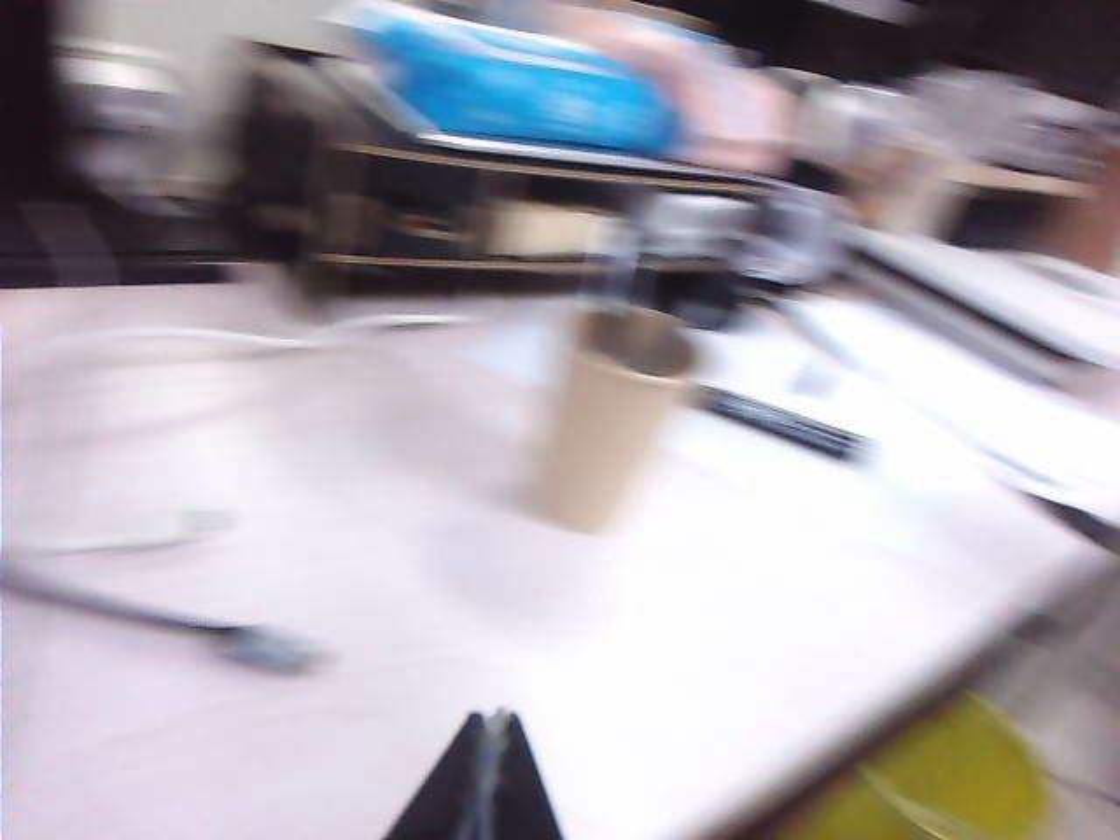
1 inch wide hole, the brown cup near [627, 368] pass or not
No.
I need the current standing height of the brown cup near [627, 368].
3.8 inches.
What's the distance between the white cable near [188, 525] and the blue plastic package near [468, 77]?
11.6 inches.
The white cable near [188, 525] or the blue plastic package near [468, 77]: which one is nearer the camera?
The white cable.
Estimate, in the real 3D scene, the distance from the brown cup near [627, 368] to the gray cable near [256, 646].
7.6 inches.
